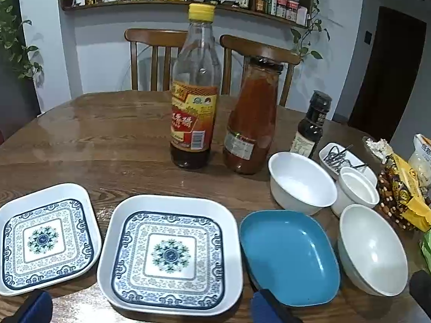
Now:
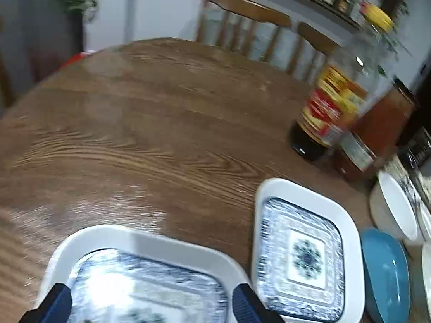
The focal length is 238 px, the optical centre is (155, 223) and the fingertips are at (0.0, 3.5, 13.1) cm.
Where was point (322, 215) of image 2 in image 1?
[194, 214]
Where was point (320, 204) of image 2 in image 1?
[190, 205]
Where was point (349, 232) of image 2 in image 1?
[226, 222]
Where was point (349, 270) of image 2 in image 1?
[227, 257]
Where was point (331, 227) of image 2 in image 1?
[206, 223]
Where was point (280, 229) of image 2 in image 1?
[141, 236]
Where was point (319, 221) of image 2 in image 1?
[190, 220]
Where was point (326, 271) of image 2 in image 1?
[195, 262]
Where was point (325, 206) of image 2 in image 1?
[196, 205]
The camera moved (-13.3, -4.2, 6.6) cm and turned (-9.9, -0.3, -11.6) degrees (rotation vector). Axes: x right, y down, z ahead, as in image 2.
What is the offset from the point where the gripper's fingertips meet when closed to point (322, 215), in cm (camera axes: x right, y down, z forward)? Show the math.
Same point in image 1: (194, 214)
Lens distortion: too large to triangulate
Depth ≈ 22.0 cm
Right of the camera ≈ 18.9 cm
Down from the camera ≈ -0.9 cm
From the fingertips = (right, down, depth) − fingertips = (18.9, -0.9, 22.0) − (0.0, 3.5, 13.1) = (18.9, -4.4, 8.9) cm
Between the fingers? no
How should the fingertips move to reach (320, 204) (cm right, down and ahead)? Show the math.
Same point in image 1: (190, 205)
Lens distortion: too large to triangulate
Depth ≈ 21.7 cm
Right of the camera ≈ 18.3 cm
Down from the camera ≈ -2.1 cm
From the fingertips = (right, down, depth) − fingertips = (18.3, -2.1, 21.7) − (0.0, 3.5, 13.1) = (18.3, -5.6, 8.6) cm
Between the fingers? no
